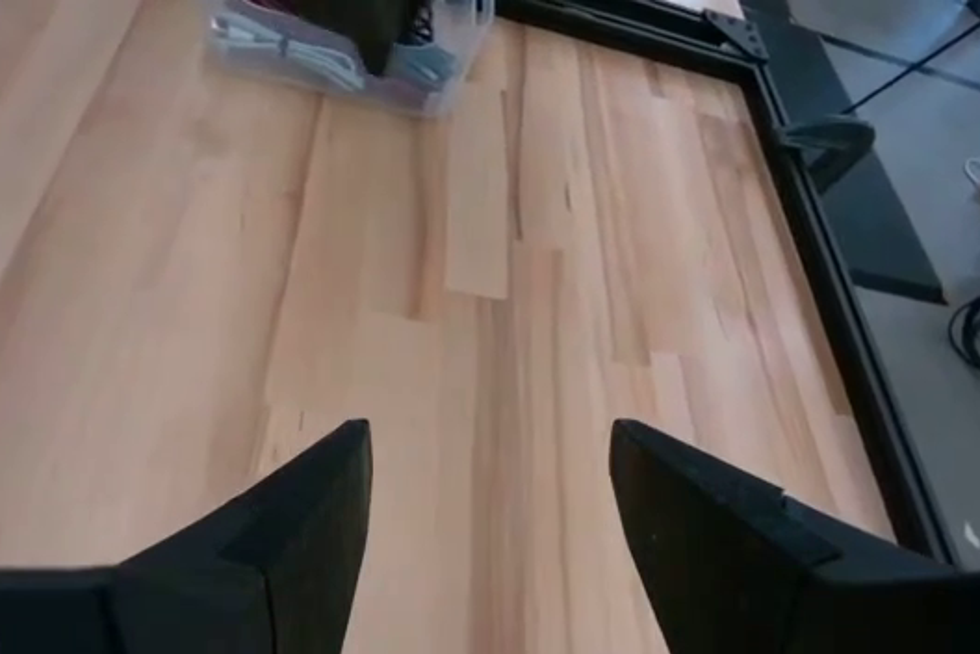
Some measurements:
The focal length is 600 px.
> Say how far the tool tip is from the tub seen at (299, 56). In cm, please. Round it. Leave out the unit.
40
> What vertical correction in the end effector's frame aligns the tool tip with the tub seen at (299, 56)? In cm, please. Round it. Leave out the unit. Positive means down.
-9
